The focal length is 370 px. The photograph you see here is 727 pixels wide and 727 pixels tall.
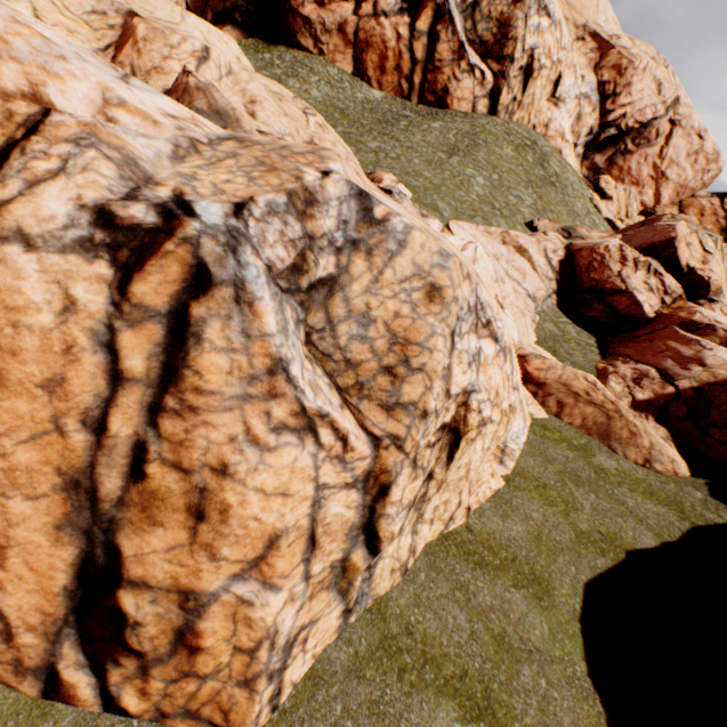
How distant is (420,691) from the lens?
700 cm

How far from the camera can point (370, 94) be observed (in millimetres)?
36490

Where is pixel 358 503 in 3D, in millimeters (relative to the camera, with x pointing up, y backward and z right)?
(-2530, -6569, -84)

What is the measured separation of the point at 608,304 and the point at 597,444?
11473 mm

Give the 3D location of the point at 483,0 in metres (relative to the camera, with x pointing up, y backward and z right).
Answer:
(35.54, -35.84, 11.73)

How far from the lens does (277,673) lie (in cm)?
625

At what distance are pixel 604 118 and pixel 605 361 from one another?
5173cm

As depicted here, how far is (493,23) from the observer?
1437 inches

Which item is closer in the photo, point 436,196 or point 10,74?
point 10,74

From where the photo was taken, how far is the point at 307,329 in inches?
266

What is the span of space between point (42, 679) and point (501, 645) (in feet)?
27.6

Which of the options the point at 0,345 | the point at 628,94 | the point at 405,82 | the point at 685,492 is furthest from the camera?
the point at 628,94

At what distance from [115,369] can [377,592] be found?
22.5ft

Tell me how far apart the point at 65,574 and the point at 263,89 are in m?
21.1

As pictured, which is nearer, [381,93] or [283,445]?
[283,445]

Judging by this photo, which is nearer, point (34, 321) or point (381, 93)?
point (34, 321)

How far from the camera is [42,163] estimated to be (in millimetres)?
5257

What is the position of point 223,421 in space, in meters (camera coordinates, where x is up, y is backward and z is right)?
(-0.85, -5.33, -2.05)

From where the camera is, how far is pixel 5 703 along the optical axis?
5727 mm

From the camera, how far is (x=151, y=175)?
19.1 ft

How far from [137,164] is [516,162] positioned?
37.2 meters

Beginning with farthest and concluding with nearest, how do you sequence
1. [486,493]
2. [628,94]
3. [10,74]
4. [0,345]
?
[628,94] → [486,493] → [10,74] → [0,345]

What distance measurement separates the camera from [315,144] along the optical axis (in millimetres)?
19072
